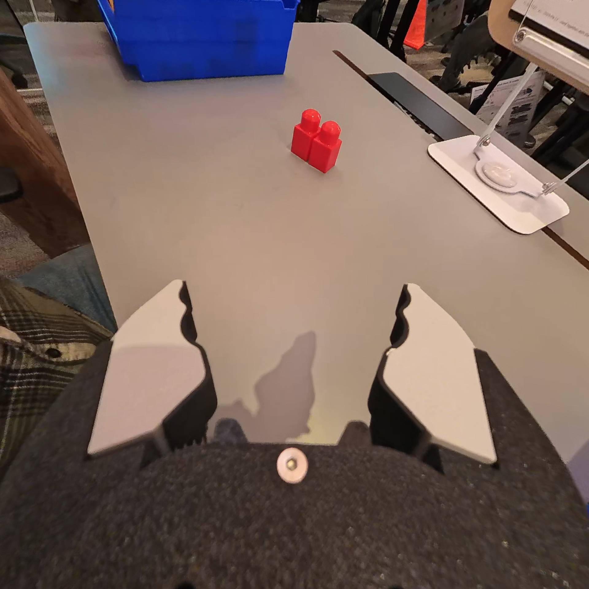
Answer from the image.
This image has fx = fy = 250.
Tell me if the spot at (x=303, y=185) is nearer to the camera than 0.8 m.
Yes

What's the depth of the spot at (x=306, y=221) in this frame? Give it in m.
Roughly 0.323 m.

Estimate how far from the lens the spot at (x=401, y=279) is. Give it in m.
Somewhere near 0.302 m.

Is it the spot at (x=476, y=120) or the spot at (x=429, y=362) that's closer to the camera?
The spot at (x=429, y=362) is in front.

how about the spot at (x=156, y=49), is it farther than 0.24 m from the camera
Yes

